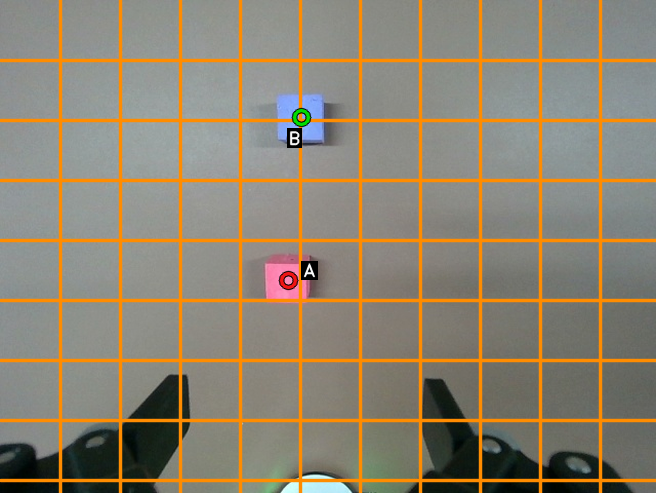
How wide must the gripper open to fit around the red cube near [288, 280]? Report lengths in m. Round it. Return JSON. {"estimate_m": 0.07}
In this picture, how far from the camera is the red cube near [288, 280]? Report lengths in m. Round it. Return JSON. {"estimate_m": 0.58}
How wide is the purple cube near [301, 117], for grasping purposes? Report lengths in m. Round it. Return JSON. {"estimate_m": 0.06}
